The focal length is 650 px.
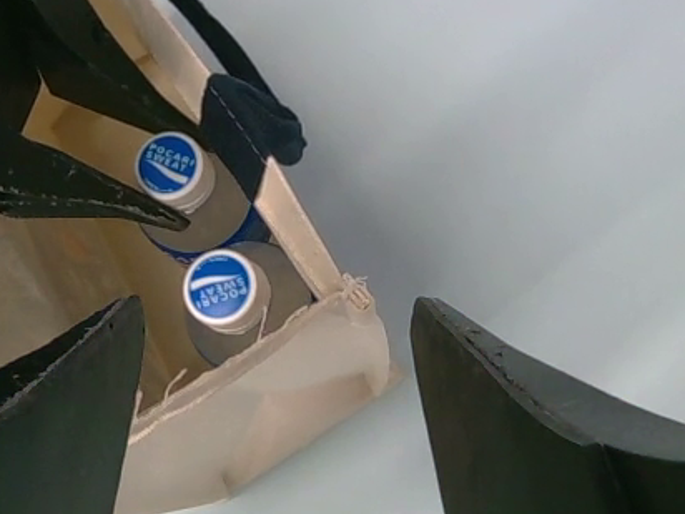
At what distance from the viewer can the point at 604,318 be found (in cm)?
42.5

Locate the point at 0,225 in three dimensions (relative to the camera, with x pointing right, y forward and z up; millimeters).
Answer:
(-166, 300, 15)

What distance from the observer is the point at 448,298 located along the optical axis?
0.440 metres

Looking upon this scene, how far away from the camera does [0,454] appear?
0.238 feet

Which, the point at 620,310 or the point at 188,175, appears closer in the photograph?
the point at 188,175

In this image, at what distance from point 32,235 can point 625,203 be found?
366 millimetres

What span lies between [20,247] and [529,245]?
0.312 meters

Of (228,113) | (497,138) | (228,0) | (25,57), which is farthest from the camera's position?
(228,0)

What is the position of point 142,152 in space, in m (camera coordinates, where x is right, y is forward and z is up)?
(-0.084, 0.266, 0.044)

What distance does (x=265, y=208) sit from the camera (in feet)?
0.712

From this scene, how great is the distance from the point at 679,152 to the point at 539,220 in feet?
0.333

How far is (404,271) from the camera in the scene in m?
0.448

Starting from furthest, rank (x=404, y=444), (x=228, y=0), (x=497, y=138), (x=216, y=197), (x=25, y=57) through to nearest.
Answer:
(x=228, y=0) > (x=497, y=138) > (x=404, y=444) > (x=216, y=197) > (x=25, y=57)

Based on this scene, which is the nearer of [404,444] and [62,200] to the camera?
[62,200]

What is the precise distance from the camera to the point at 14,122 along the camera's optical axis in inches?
9.73

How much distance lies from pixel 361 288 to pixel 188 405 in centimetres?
6.7

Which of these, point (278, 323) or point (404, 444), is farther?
point (404, 444)

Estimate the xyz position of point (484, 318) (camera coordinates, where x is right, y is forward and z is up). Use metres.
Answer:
(0.091, 0.434, -0.040)

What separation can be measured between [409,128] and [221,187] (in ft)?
0.752

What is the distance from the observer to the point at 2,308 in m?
0.267

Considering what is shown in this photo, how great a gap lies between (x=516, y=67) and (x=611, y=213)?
0.124 meters

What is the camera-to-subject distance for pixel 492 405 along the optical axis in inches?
3.86

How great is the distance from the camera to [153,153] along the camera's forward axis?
0.265 meters
